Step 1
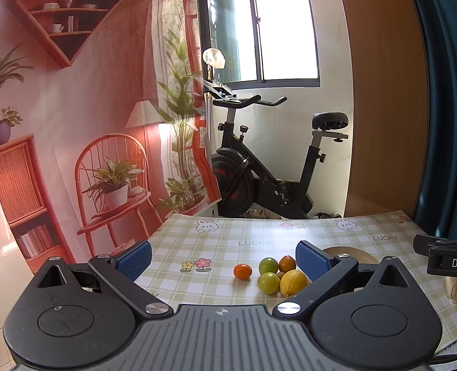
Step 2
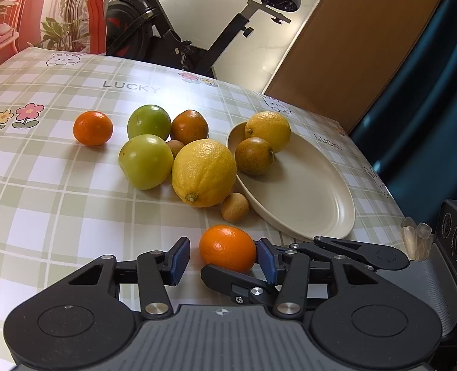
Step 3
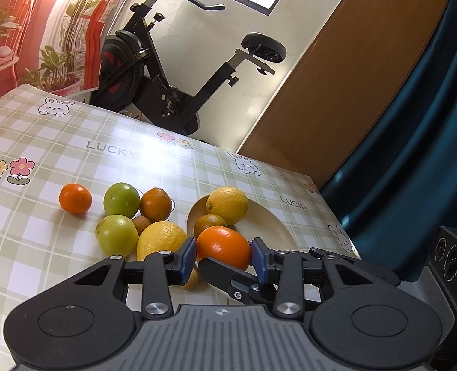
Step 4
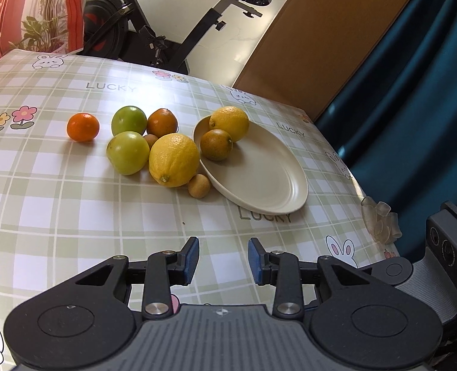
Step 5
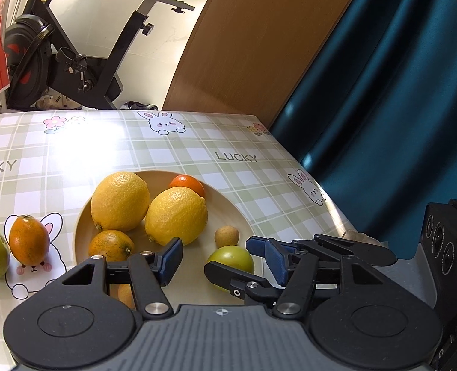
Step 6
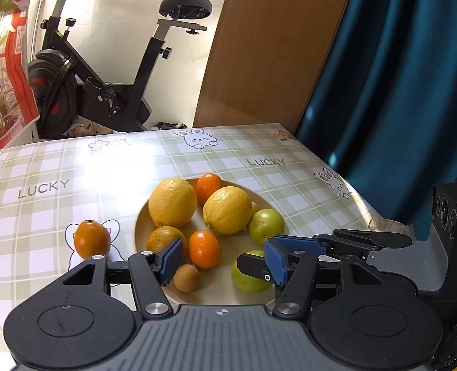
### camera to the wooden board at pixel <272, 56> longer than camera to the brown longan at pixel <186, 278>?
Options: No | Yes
Yes

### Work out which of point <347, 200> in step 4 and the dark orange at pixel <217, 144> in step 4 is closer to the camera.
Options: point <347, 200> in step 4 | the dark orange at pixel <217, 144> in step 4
the dark orange at pixel <217, 144> in step 4

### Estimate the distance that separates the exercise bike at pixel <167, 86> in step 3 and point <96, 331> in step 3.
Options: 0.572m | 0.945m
0.945m

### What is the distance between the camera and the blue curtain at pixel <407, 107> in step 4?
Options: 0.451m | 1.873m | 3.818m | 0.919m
0.451m

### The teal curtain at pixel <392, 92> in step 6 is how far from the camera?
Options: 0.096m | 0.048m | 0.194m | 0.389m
0.389m

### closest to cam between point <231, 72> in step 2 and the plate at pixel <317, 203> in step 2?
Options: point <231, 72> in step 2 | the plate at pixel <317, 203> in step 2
the plate at pixel <317, 203> in step 2

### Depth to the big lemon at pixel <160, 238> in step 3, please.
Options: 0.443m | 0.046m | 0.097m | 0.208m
0.208m

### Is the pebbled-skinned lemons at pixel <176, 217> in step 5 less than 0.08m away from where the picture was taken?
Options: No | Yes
No

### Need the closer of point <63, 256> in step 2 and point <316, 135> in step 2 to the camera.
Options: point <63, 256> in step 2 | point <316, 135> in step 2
point <63, 256> in step 2

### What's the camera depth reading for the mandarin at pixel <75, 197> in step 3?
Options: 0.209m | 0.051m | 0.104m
0.209m

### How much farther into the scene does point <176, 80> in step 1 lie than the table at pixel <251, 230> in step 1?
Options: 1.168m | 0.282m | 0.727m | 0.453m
0.453m

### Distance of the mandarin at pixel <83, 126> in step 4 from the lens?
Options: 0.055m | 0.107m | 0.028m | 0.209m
0.209m

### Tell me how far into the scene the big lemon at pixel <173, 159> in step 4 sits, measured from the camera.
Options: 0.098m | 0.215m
0.215m

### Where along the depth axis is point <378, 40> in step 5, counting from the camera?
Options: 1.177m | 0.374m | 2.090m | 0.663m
0.374m

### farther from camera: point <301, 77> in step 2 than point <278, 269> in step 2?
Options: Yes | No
Yes

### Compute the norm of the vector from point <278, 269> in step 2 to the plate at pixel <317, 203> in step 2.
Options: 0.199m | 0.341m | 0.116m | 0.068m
0.199m

